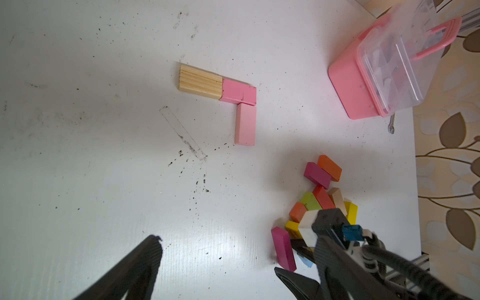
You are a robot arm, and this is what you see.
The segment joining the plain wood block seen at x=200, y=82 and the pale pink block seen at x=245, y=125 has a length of 9 cm.
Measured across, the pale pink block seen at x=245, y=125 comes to 3 cm.
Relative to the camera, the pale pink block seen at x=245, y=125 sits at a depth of 26 cm.
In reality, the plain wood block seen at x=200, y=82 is 3 cm wide.
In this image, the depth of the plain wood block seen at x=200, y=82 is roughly 23 cm.
